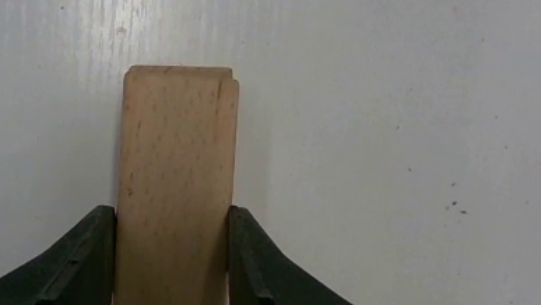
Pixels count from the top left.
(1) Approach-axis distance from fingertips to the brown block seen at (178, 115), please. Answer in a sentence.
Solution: The brown block seen at (178, 115) lies ahead of the gripper tips, along the gripper axis, by 1.7 centimeters.
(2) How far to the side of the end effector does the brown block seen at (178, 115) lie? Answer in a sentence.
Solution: Measured sideways from the fingers, the position of the brown block seen at (178, 115) is 0.2 centimeters to the right.
